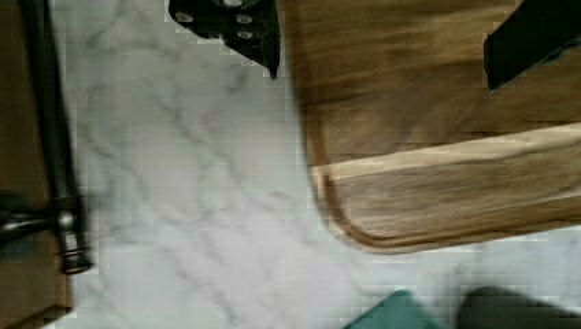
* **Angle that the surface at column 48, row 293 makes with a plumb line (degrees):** 0
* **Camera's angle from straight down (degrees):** 2
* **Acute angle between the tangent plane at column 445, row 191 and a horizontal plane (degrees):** 3
